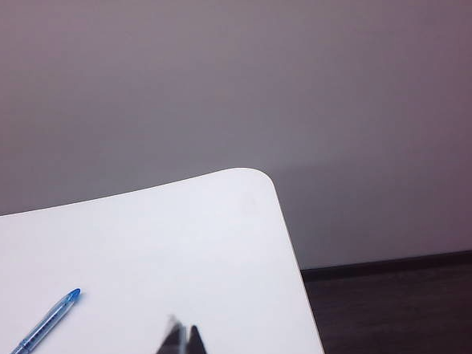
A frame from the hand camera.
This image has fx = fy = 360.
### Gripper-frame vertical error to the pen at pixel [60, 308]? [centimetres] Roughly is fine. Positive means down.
+19

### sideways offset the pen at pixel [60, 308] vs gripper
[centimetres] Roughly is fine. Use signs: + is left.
+14

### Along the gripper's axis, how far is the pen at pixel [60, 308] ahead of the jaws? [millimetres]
171

